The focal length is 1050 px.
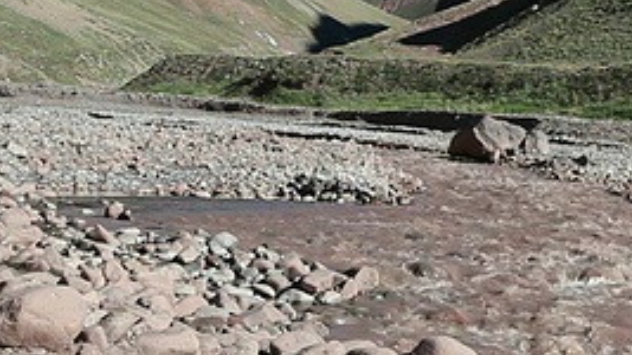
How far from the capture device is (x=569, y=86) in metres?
61.7

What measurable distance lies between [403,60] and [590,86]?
55.6ft

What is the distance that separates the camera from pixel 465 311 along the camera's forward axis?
13.3m

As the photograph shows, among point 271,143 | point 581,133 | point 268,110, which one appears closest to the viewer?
point 271,143

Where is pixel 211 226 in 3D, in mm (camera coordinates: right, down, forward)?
(-1685, 788, 17817)

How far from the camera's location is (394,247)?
17.3 meters

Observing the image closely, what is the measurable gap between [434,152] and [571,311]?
82.0 feet

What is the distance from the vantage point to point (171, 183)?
22691mm

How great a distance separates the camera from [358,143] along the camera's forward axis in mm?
42025

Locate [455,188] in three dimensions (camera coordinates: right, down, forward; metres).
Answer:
(3.58, 0.28, 26.82)

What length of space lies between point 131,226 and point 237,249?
2.43 meters

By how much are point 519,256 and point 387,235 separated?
2447 mm

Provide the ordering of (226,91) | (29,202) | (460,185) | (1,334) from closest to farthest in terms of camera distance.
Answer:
(1,334)
(29,202)
(460,185)
(226,91)

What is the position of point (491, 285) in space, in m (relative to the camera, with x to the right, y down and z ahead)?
(2.49, 1.53, 14.90)

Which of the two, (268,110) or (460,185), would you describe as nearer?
(460,185)

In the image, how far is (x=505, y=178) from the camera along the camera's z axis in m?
29.7

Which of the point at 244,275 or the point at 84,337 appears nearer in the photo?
the point at 84,337

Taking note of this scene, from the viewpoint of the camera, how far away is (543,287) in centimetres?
1491

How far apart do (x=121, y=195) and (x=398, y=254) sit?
21.5ft

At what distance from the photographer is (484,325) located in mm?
12677

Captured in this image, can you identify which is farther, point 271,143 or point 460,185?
point 271,143

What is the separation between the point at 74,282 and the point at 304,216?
30.4 ft

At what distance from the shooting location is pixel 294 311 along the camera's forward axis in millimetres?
12318
